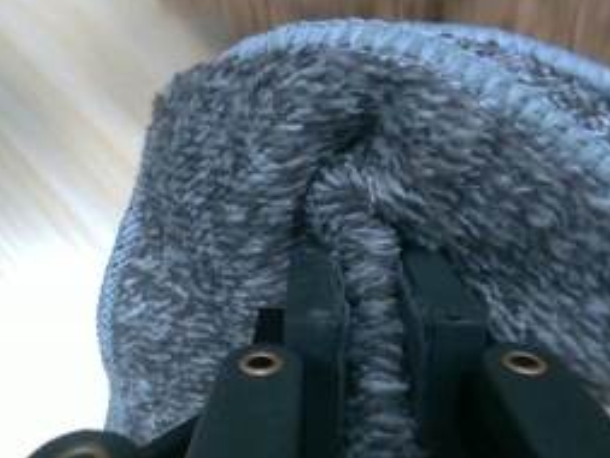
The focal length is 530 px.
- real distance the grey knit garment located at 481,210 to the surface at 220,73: 0.053m
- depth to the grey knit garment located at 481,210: 0.088m
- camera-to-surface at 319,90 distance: 0.091m
